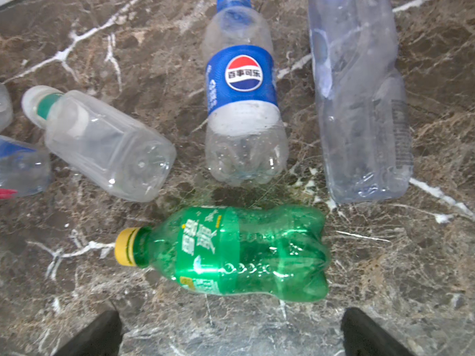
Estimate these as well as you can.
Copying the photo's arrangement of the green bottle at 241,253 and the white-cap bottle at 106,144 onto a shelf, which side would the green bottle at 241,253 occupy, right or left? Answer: right
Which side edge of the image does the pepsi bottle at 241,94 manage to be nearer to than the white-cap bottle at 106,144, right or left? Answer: right
